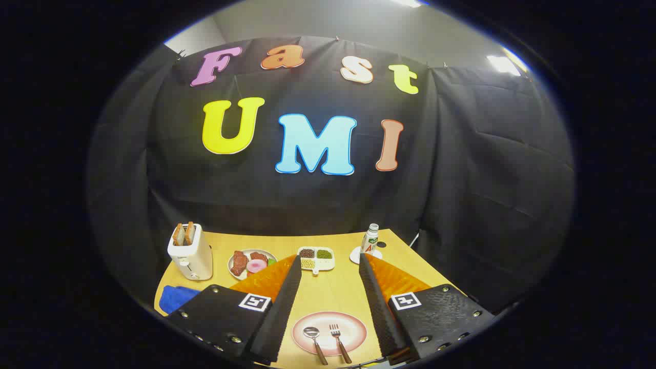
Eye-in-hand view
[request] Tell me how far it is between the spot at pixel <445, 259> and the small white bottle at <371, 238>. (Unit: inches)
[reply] 25.0 in
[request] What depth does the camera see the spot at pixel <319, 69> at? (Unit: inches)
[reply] 20.9 in
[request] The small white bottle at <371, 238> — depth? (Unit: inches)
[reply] 23.5 in
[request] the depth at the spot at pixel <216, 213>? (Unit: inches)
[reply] 23.7 in
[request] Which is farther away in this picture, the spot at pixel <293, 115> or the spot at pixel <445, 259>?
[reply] the spot at pixel <445, 259>
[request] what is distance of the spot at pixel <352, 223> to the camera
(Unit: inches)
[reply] 33.3 in
